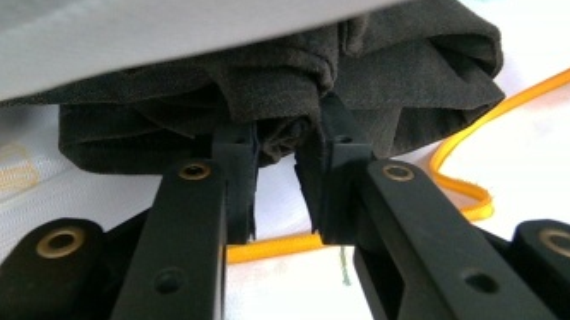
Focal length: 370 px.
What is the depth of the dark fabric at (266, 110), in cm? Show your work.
Real size: about 14.4 cm
Edge pixels: (70, 159), (500, 53)
Size in pixels = sqrt((500 - 70)^2 + (159 - 53)^2) = 443 px
Depth = focal length * real size / size in pixels = 370 * 14.4 / 443 = 12.0 cm
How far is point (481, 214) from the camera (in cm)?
17.4
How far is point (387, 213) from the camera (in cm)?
6.3
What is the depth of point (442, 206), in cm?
6.4
